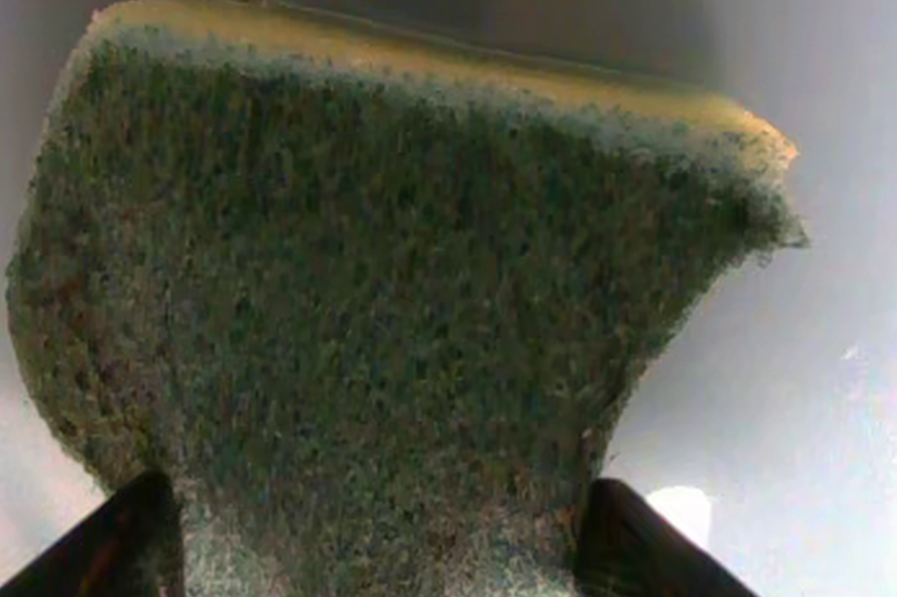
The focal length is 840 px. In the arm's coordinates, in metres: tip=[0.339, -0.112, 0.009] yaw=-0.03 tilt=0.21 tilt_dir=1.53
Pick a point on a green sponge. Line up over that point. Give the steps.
Green sponge: at (381, 236)
Going straight down, the gripper lands at: (371, 523)
Gap right in the picture: about 0.001 m
Gap up in the picture: about 0.036 m
Picture right, in the arm's axes = (cos(yaw), sin(yaw)) = (cos(-0.03), sin(-0.03)) = (1.000, -0.030)
Picture up, in the arm's axes = (-sin(yaw), cos(yaw)) = (0.030, 1.000)
Move = gap right * picture right + gap up * picture up = 0.001 * (1.000, -0.030) + 0.036 * (0.030, 1.000) = (0.002, 0.036) m
Goal = tip + move = (0.339, -0.112) + (0.002, 0.036) = (0.341, -0.076) m
Length of the move = sqrt(0.002^2 + 0.036^2) = 0.036 m
Lined up already (within 0.02 m)? 0.036 >= 0.02, so no
